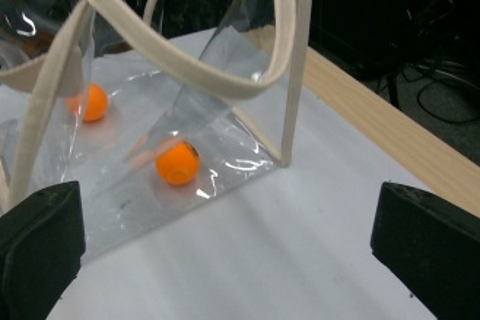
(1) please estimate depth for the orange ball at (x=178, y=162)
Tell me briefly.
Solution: About 27.2 centimetres from the camera.
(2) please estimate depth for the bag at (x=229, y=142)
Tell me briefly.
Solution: About 33.4 centimetres from the camera.
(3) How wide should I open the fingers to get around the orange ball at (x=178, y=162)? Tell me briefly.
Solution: Close to 3.7 centimetres.
